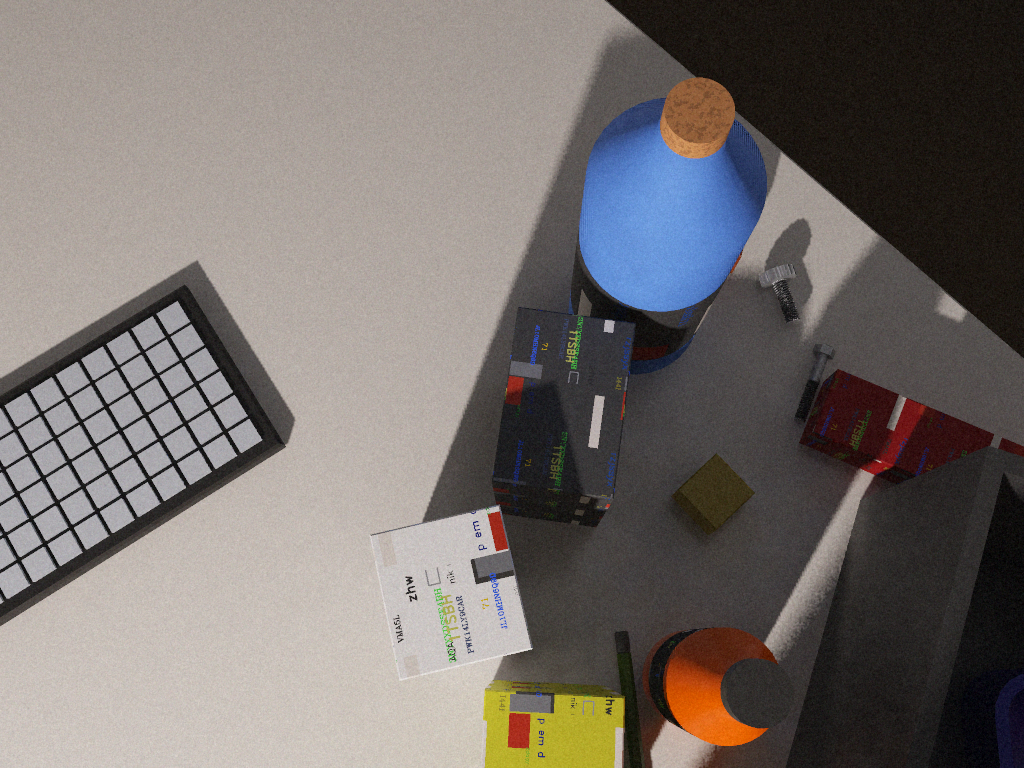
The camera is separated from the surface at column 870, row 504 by 74.7 cm.
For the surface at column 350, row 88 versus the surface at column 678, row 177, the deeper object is the surface at column 350, row 88.
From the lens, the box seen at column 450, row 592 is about 57.8 cm away.
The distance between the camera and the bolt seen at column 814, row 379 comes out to 78.4 cm.
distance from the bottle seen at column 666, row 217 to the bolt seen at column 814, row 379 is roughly 28.0 cm
